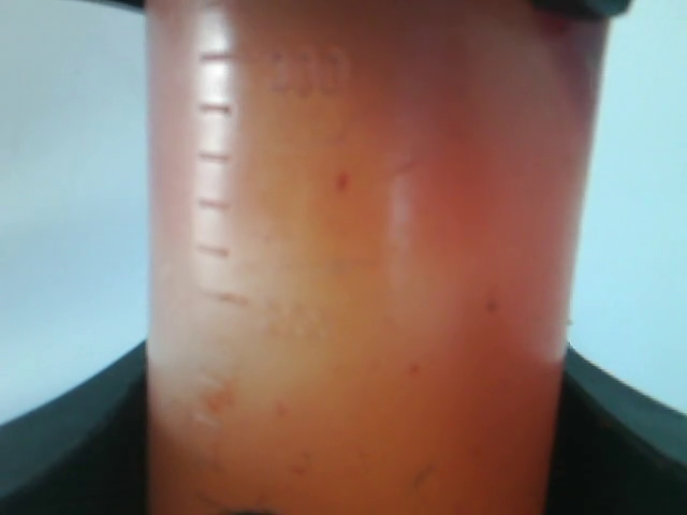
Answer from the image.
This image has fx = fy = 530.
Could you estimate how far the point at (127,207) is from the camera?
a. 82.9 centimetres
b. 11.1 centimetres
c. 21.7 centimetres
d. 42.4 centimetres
d

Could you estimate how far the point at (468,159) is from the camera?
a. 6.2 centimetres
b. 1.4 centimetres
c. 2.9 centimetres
a

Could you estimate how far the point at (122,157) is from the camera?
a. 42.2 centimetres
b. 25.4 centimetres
a

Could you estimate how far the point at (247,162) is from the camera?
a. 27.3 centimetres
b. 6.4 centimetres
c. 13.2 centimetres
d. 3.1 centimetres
b

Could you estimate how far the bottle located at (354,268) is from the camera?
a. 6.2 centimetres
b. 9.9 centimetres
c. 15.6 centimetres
a

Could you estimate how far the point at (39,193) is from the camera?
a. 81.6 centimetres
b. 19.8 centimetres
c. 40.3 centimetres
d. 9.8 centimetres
c

